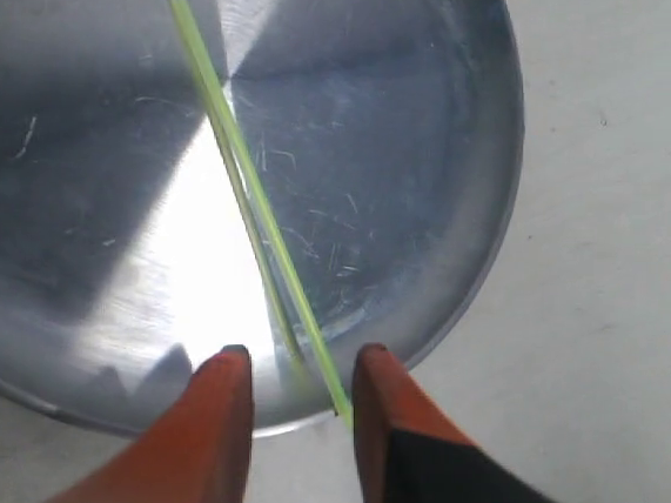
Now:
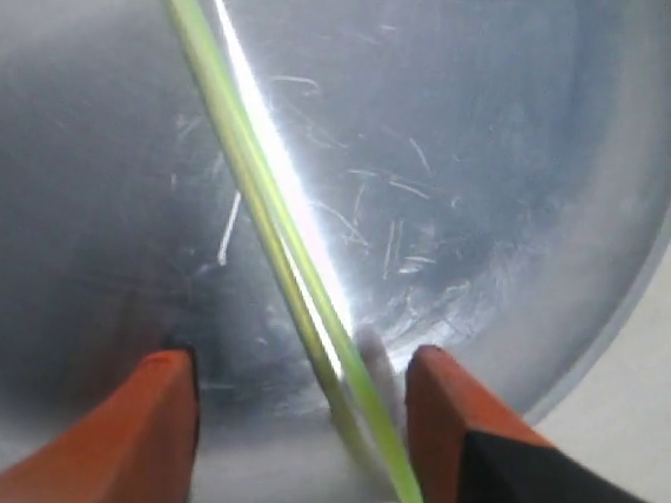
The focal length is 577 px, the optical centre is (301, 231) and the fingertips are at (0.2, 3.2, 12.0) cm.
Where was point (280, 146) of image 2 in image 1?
[269, 194]
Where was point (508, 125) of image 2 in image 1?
[404, 187]
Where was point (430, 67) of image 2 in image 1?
[361, 149]
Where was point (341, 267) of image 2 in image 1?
[301, 270]
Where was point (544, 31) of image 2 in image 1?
[428, 130]
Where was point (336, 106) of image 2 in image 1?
[304, 170]
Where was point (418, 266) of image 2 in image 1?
[349, 272]
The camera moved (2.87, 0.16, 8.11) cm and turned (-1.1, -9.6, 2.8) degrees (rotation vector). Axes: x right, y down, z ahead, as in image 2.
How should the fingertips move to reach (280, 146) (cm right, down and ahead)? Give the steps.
Same point in image 1: (269, 194)
Lens distortion: small
With the camera's turn undone = (269, 194) rotated by (1.1, 9.6, -2.8) degrees = (364, 182)
Parallax in x = 364 − 280 = 84 px
Pixels from centre = 364 − 301 = 63 px
Depth = (focal length × move right − pixels from centre × move ahead) ÷ parallax = (577 × 2.87 − 63 × 8.11) ÷ 84 = (1655.99 − 510.93) ÷ 84 = 1145.06 ÷ 84 = 13.6 cm
Right of the camera = (x − centre x) × depth ÷ focal length = (280 − 301) × 13.6 ÷ 577 = -0.5 cm
Down from the camera = (y − centre y) × depth ÷ focal length = (146 − 231) × 13.6 ÷ 577 = -2.0 cm
Offset = (right, down, depth) − fingertips = (-0.5, -2.0, 13.6) − (0.2, 3.2, 12.0) = (-0.7, -5.2, 1.6) cm
Is that point where the fingertips would close? no
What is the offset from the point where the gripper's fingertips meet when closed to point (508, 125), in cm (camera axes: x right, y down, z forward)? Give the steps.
Same point in image 1: (404, 187)
Lens distortion: small
With the camera's turn undone = (404, 187) rotated by (1.1, 9.6, -2.8) degrees = (505, 166)
Parallax in y = 166 − 125 = 41 px
Pixels from centre = 166 − 231 = -65 px
Depth = (focal length × move down − pixels from centre × move ahead) ÷ parallax = (577 × 0.16 − (-65) × 8.11) ÷ 41 = (92.32 − (-527.15)) ÷ 41 = 619.47 ÷ 41 = 15.1 cm
Right of the camera = (x − centre x) × depth ÷ focal length = (508 − 301) × 15.1 ÷ 577 = 5.4 cm
Down from the camera = (y − centre y) × depth ÷ focal length = (125 − 231) × 15.1 ÷ 577 = -2.8 cm
Offset = (right, down, depth) − fingertips = (5.4, -2.8, 15.1) − (0.2, 3.2, 12.0) = (5.2, -6.0, 3.1) cm
Is that point where the fingertips would close? no
